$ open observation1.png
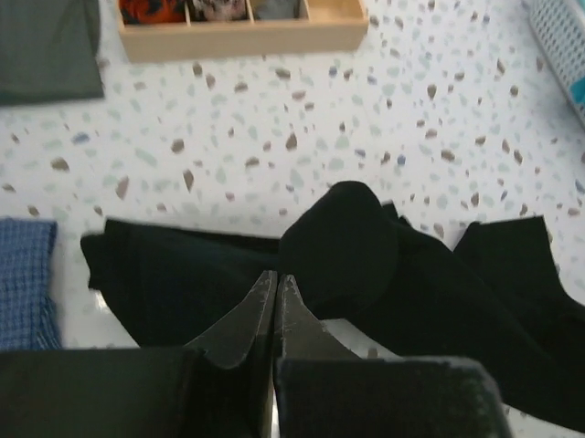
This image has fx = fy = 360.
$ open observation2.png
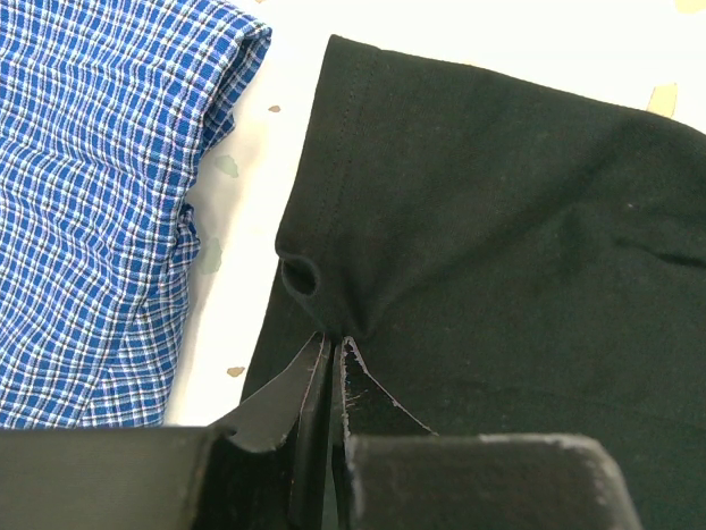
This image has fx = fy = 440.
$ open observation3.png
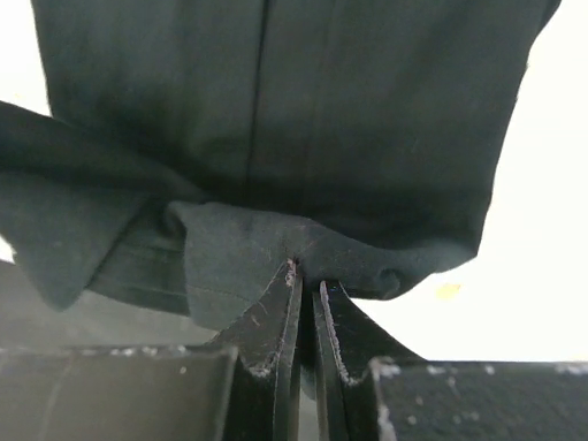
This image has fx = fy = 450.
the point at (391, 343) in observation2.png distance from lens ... 19.2 cm
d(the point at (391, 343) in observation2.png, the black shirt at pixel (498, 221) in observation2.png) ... 6.9 cm
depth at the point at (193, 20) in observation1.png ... 42.5 cm
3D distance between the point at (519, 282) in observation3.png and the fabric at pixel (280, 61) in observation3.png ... 15.8 cm
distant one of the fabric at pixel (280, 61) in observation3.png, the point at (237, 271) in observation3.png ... the fabric at pixel (280, 61) in observation3.png
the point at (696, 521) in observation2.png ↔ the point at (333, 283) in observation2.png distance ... 18.1 cm
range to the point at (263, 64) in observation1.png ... 47.9 cm
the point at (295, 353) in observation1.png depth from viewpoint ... 7.2 cm
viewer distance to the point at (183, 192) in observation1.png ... 41.3 cm
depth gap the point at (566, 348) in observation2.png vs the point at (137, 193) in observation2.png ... 3.4 cm
